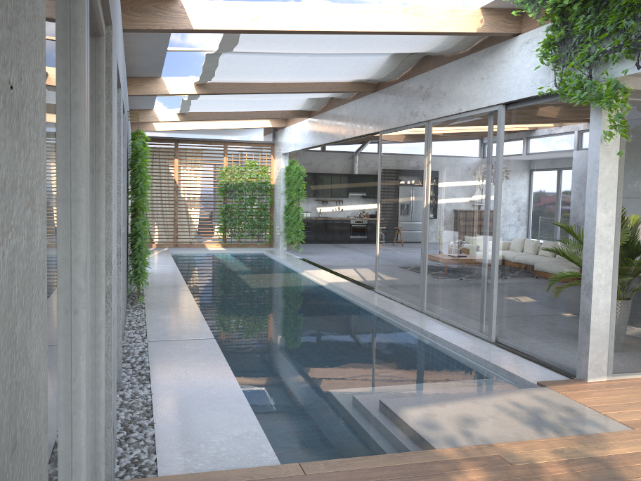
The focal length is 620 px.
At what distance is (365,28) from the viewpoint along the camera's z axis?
620 cm

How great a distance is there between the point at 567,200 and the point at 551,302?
3.44 feet

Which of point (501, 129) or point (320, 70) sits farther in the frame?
point (320, 70)

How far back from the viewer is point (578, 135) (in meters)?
5.98

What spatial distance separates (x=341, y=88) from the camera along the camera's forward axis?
415 inches

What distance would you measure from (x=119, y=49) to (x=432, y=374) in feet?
13.4

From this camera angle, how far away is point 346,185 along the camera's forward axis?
20.6m

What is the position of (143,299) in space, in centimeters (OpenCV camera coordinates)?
(-248, 83, 870)

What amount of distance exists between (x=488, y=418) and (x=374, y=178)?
53.9 feet

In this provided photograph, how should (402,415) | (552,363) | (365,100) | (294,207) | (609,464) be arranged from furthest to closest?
1. (294,207)
2. (365,100)
3. (552,363)
4. (402,415)
5. (609,464)

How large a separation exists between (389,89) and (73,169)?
878cm

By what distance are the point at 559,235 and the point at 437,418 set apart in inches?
100

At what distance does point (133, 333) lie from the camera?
7.15 meters

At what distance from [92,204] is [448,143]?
20.4 ft

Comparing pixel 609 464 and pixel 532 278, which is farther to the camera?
pixel 532 278

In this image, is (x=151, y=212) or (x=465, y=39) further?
(x=151, y=212)

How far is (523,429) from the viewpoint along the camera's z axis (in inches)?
179

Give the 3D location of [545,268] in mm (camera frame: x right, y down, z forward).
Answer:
(2316, 285, 6458)

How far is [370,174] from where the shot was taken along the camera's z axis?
20.8m

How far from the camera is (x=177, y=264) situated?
14470 millimetres

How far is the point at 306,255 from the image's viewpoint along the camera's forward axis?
1647 cm

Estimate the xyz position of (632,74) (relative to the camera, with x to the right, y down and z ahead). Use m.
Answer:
(2.61, -1.39, 5.25)

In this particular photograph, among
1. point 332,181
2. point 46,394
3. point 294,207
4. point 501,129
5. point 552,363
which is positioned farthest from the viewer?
point 332,181
